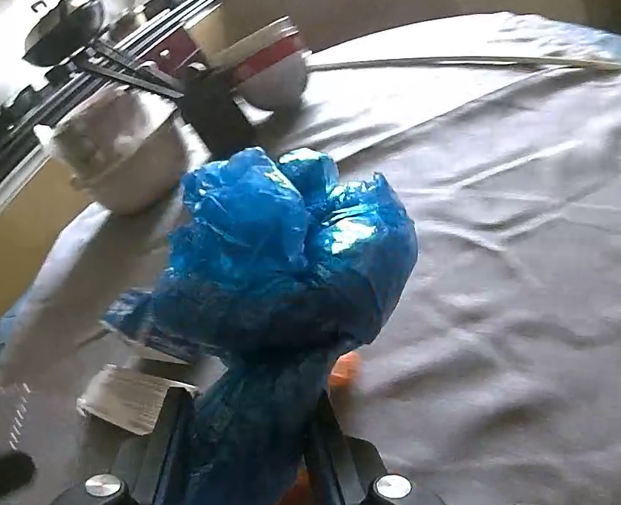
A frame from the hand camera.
The surface at 361,17 lies at a distance from the surface at 565,390 of about 150.4 centimeters.
The direct distance between the surface at 483,54 and the surface at 573,109 works out to 17.6 centimeters.
The surface at 456,405 and the surface at 576,410 sit about 6.5 centimeters from each other.
The surface at 483,54 lies at roughly 48.0 centimeters from the camera.
As far as I can tell, the surface at 502,236 is 28.4 centimeters from the camera.
